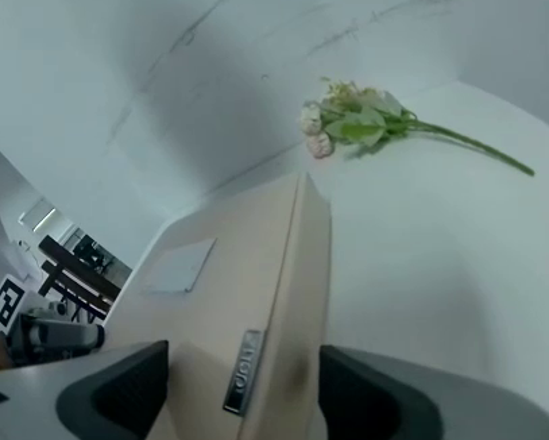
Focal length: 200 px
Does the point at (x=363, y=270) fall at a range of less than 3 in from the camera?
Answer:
nope
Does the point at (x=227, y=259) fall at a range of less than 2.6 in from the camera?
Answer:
nope
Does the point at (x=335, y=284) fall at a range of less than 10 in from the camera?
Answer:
yep
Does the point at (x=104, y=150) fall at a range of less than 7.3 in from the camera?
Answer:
nope
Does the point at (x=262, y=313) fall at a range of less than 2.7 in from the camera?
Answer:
nope
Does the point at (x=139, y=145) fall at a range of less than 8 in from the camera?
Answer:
nope
